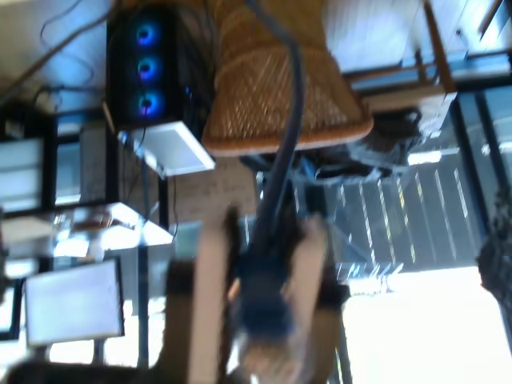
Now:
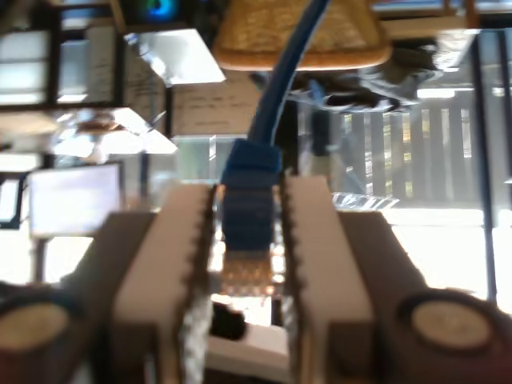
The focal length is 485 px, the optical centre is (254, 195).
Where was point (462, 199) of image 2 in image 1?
[467, 258]
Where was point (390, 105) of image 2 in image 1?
[380, 173]
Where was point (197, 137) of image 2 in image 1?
[194, 223]
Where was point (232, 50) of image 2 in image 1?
[220, 138]
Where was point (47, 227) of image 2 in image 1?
[46, 334]
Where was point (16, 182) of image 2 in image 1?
[13, 289]
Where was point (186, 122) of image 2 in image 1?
[181, 209]
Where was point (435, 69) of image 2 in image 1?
[420, 135]
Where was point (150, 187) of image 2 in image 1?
[150, 278]
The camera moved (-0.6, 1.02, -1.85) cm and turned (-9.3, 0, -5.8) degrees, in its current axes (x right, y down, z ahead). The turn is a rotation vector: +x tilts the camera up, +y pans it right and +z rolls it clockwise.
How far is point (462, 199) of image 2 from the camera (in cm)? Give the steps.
Same point in image 1: (467, 258)
Lens distortion: small
Without the rotation = (467, 258) rotated by (9.3, 0, 5.8) degrees = (461, 200)
Disparity in x = 461 − 462 = -1 px, too small to triangulate
Estimated depth ≈ 289.6 cm
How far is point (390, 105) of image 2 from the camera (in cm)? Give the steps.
Same point in image 1: (380, 173)
Lens distortion: small
Without the rotation = (380, 173) rotated by (9.3, 0, 5.8) degrees = (388, 106)
Disparity in x = 388 − 390 = -2 px, too small to triangulate
Estimated depth ≈ 210.6 cm
